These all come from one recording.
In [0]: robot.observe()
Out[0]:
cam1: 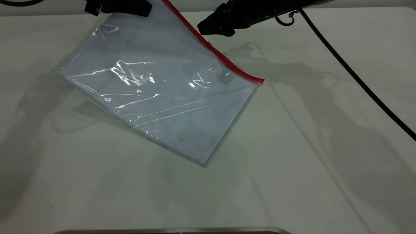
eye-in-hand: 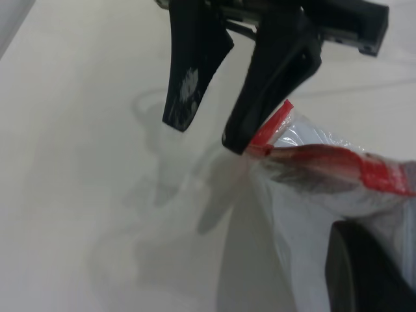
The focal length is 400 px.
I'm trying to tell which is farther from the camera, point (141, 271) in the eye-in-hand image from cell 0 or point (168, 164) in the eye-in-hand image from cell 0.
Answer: point (168, 164) in the eye-in-hand image from cell 0
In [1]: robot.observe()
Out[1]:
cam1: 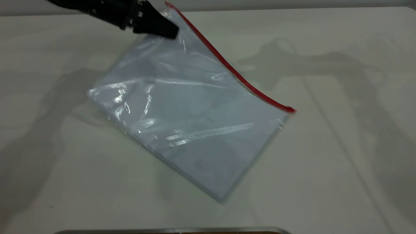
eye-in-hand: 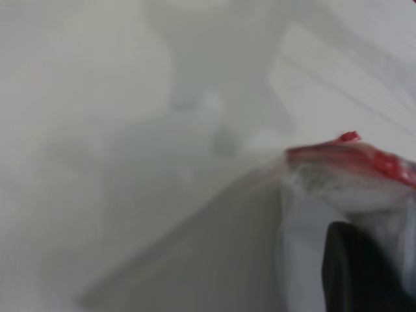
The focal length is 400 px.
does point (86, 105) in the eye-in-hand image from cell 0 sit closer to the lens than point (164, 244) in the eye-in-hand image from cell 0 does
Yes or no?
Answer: No.
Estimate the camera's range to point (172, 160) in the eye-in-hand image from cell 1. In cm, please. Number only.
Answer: 26.1
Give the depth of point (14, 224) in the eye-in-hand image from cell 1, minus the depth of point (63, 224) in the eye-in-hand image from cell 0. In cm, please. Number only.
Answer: -10.3
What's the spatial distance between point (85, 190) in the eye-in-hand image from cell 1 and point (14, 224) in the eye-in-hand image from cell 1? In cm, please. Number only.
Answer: 4.0
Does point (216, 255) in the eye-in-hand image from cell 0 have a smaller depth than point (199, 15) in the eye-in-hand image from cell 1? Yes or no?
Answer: Yes.
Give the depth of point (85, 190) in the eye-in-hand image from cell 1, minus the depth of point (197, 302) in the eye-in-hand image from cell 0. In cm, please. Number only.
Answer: -4.9
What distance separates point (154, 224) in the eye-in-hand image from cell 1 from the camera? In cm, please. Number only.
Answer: 23.4
